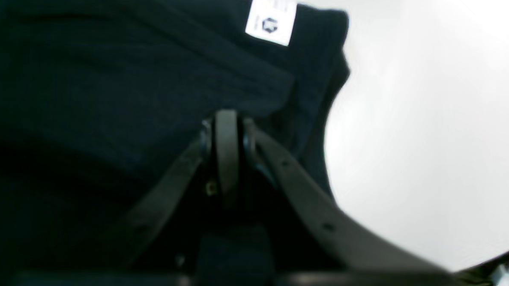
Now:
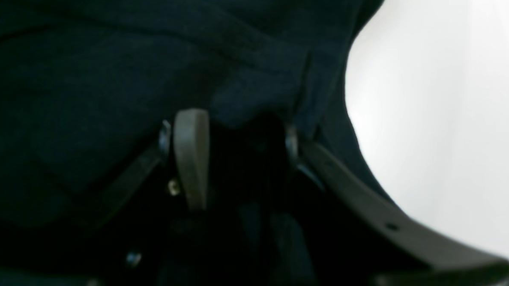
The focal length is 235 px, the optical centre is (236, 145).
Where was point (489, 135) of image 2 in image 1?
[402, 100]
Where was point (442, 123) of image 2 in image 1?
[369, 90]
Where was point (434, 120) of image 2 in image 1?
[363, 87]
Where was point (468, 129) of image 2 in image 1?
[387, 95]
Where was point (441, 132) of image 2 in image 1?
[368, 96]
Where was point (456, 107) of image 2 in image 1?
[378, 79]
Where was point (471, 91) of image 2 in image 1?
[388, 68]
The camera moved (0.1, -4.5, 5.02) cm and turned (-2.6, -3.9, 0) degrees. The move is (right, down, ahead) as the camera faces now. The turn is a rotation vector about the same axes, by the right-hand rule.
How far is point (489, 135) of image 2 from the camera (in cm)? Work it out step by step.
Match in image 1: (402, 100)
Lens distortion: small
Without the rotation = (402, 100) rotated by (2.6, 3.9, 0) degrees = (429, 86)
Disparity in x = 429 - 489 = -60 px
Pixels from centre = 429 - 236 = 193 px
Depth = (focal length · move right - pixels from centre · move ahead) / disparity = (235 · 0.1 - 193 · 5.02) / (-60) = (23.5 - 968.86) / (-60) = -945.36 / (-60) = 15.8 cm
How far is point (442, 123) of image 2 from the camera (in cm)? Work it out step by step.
Match in image 1: (369, 90)
Lens distortion: small
Without the rotation = (369, 90) rotated by (2.6, 3.9, 0) degrees = (393, 76)
Disparity in x = 393 - 442 = -49 px
Pixels from centre = 393 - 236 = 157 px
Depth = (focal length · move right - pixels from centre · move ahead) / disparity = (235 · 0.1 - 157 · 5.02) / (-49) = (23.5 - 788.14) / (-49) = -764.64 / (-49) = 15.6 cm
